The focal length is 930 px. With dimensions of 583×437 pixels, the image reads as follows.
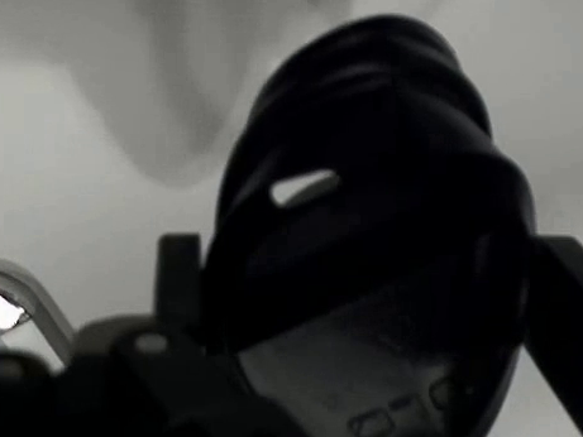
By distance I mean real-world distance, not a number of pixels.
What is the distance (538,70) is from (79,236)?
149mm

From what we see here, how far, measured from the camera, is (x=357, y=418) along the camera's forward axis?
158mm

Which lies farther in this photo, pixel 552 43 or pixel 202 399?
pixel 552 43

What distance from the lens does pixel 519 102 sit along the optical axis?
0.956 ft

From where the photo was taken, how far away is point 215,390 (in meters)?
0.112

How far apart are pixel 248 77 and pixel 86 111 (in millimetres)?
49

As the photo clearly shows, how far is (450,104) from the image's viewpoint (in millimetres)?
162

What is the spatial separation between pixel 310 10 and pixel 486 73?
2.27 inches

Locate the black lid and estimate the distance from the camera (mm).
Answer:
(376, 234), 149 mm

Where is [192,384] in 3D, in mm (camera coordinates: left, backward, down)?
(12, -114, 20)

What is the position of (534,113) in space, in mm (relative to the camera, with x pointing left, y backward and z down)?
(-74, -294, -33)

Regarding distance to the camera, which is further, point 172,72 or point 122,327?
point 172,72

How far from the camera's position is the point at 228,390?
0.106 m

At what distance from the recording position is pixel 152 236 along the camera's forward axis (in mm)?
291

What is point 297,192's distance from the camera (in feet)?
0.501

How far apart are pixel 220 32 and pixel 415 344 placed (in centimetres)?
14.2

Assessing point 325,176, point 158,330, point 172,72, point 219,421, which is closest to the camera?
point 219,421

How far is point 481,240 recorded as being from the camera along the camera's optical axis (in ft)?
0.496
